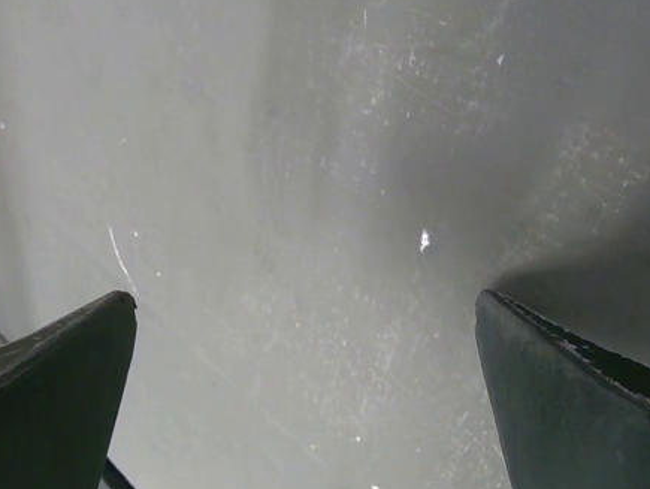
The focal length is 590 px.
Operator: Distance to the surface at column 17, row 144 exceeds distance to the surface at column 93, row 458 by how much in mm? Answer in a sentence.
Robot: The extra depth of the surface at column 17, row 144 over the surface at column 93, row 458 is 201 mm.
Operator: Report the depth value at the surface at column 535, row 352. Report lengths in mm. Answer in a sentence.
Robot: The camera sees the surface at column 535, row 352 at a depth of 112 mm.
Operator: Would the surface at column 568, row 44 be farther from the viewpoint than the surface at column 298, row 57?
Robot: No
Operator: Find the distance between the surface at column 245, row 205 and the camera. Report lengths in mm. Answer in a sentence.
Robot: As far as I can tell, the surface at column 245, row 205 is 204 mm from the camera.
